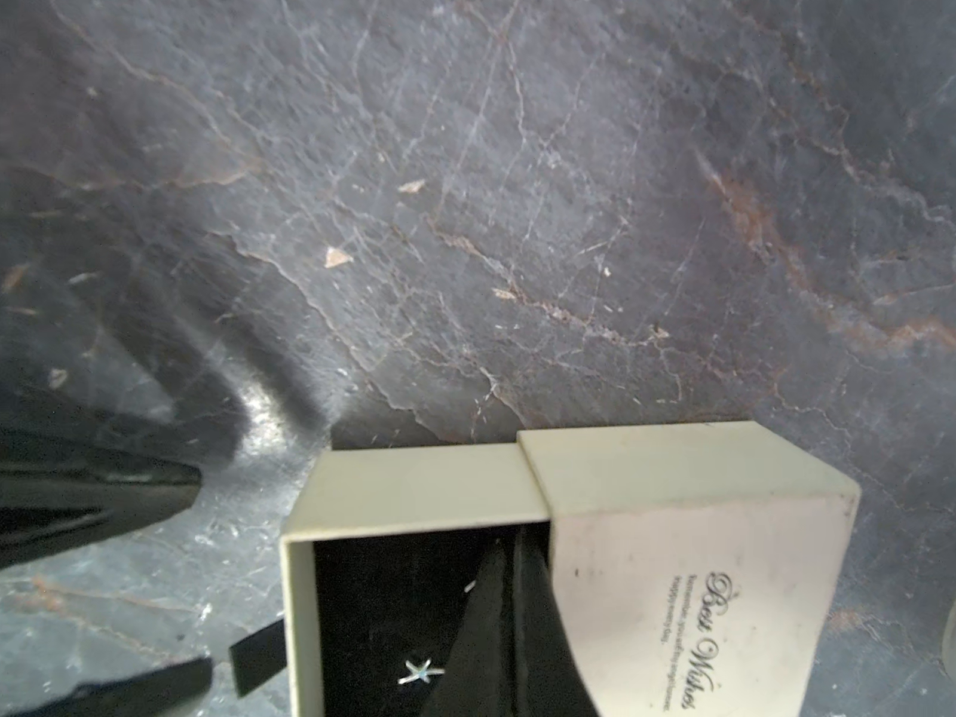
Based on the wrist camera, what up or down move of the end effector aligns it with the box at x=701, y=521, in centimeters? 1.5 centimeters up
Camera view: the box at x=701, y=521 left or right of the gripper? right
